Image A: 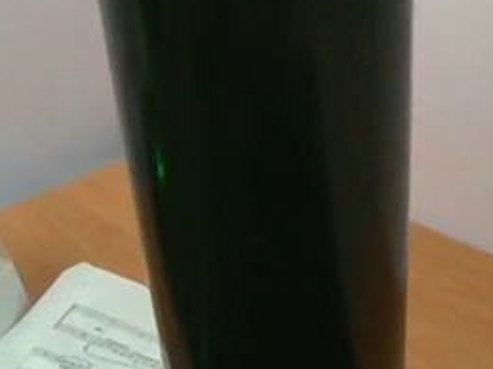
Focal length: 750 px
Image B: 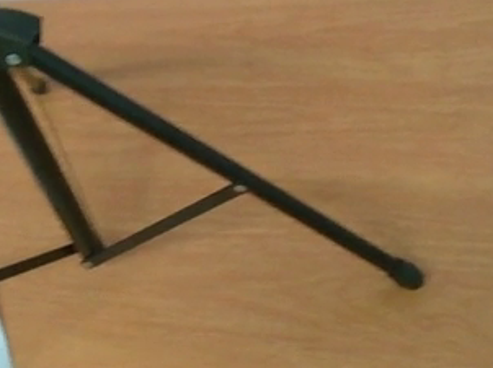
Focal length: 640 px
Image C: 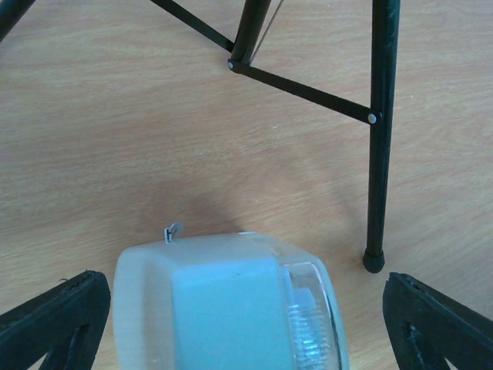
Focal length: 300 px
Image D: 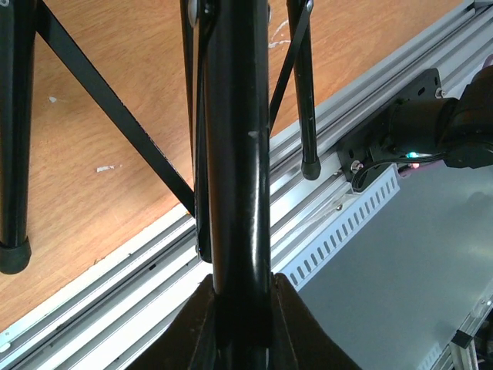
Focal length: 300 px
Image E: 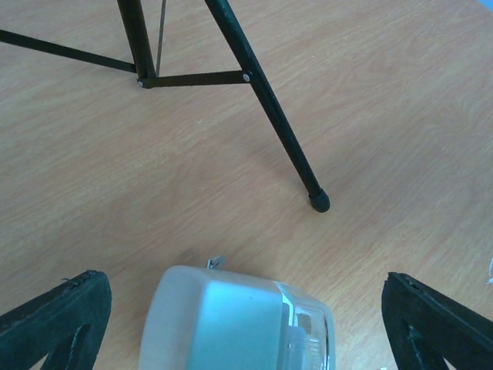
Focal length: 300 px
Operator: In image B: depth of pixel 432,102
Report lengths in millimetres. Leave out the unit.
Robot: 565
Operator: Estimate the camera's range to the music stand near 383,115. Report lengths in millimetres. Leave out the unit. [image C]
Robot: 182
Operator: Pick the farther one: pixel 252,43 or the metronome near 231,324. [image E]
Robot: pixel 252,43
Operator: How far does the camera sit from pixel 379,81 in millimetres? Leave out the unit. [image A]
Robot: 54
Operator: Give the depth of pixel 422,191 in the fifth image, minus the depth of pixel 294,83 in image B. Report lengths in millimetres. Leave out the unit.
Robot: -256
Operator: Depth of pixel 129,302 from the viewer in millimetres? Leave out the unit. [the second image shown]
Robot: 476
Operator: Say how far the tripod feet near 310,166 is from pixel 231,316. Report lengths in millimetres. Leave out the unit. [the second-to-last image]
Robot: 217
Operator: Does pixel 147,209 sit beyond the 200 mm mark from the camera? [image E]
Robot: yep
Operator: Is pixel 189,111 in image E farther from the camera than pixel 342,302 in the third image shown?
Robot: yep
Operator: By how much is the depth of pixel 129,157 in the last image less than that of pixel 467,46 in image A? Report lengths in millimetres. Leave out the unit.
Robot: 287
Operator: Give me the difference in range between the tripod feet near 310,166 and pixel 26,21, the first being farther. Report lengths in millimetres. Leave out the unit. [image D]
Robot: 164
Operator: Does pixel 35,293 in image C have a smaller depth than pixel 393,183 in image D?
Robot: yep
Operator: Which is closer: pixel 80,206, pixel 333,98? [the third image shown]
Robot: pixel 333,98
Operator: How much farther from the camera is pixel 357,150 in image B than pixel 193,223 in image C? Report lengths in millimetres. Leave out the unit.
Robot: 278
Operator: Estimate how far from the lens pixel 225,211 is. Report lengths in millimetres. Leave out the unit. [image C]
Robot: 273
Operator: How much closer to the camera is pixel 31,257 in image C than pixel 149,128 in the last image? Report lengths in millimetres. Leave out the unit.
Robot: 102
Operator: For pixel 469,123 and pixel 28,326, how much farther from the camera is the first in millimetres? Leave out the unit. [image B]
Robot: 76
